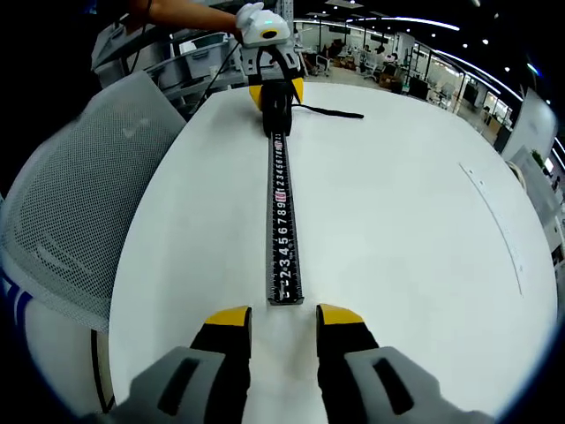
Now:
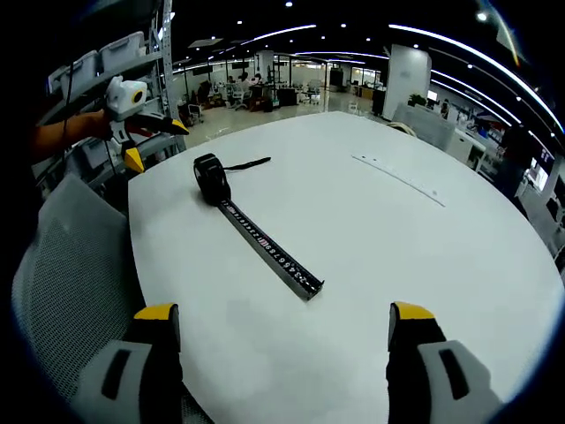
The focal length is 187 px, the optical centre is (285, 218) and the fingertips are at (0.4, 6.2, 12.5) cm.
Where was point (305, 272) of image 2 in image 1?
[295, 265]
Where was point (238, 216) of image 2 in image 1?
[279, 155]
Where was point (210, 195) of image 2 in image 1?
[266, 123]
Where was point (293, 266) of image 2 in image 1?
[289, 247]
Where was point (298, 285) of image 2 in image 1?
[272, 278]
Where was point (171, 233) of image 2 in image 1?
[207, 148]
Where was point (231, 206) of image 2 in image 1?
[282, 142]
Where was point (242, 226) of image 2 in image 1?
[273, 167]
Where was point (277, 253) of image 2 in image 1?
[284, 219]
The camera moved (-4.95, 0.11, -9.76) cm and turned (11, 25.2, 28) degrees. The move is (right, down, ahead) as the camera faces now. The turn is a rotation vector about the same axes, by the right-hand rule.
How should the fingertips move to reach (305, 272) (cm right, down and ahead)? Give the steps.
Same point in image 1: (295, 265)
Lens distortion: small
Corrected for the turn = (295, 265) rotated by (-11, -25.2, -28) degrees = (244, 318)
Disparity in x = 244 - 305 = -61 px
Pixels from centre = 244 - 285 = -41 px
Depth = (focal length * move right - pixels from centre * move ahead) / disparity = (187 * (-4.95) - (-41) * (-9.76)) / (-61) = (-925.65 - 400.16) / (-61) = -1325.81 / (-61) = 21.7 cm
Right of the camera: about 2.3 cm
Down from the camera: about 6.5 cm
Offset = (right, down, depth) - fingertips = (2.3, 6.5, 21.7) - (0.4, 6.2, 12.5) = (1.9, 0.3, 9.2) cm
Would the fingertips close on that exact spot? no
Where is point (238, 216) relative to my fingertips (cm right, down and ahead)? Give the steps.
Same point in image 1: (279, 155)
Lens distortion: small
Corrected for the turn = (279, 155) rotated by (-11, -25.2, -28) degrees = (170, 218)
Disparity in x = 170 - 238 = -68 px
Pixels from centre = 170 - 285 = -115 px
Depth = (focal length * move right - pixels from centre * move ahead) / disparity = (187 * (-4.95) - (-115) * (-9.76)) / (-68) = (-925.65 - 1122.4) / (-68) = -2048.05 / (-68) = 30.1 cm
Right of the camera: about -7.8 cm
Down from the camera: about -0.3 cm
Offset = (right, down, depth) - fingertips = (-7.8, -0.3, 30.1) - (0.4, 6.2, 12.5) = (-8.2, -6.5, 17.6) cm
Would the fingertips close on that exact spot? no
